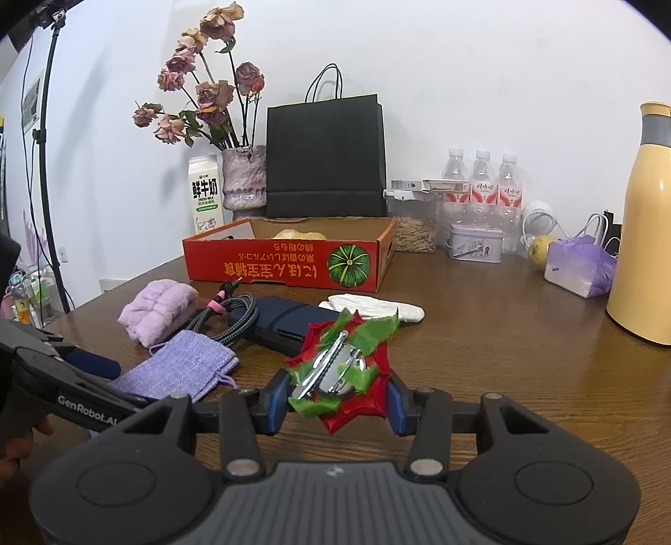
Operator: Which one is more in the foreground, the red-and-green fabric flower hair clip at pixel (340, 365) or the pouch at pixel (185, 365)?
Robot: The red-and-green fabric flower hair clip.
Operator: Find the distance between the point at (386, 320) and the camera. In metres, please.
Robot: Around 0.14 m.
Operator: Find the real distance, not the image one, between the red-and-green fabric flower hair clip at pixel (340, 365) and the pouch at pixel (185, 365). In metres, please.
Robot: Around 0.17 m.
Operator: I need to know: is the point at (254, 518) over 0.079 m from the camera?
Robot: No.
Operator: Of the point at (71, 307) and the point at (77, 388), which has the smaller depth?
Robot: The point at (77, 388).
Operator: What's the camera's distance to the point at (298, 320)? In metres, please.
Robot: Around 0.28 m.
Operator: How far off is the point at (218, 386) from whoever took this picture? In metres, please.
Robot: Around 0.23 m.
